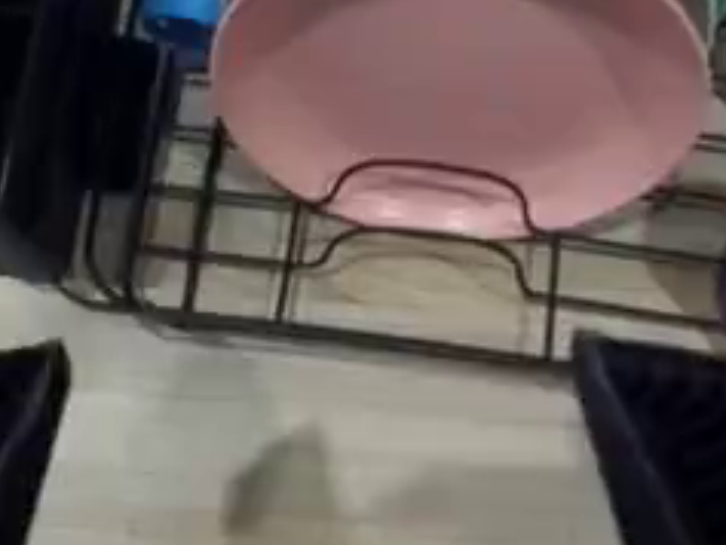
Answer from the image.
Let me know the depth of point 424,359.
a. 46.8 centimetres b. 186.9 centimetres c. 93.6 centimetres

a

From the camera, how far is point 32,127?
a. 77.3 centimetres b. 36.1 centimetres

b

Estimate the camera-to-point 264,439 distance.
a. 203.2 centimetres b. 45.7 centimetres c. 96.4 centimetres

b

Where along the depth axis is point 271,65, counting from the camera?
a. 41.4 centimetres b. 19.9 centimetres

a

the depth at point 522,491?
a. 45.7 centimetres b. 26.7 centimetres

a

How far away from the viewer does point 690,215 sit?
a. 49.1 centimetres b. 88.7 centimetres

a

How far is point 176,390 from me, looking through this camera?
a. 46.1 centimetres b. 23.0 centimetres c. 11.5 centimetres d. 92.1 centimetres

a

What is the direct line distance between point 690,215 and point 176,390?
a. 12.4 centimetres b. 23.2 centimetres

b

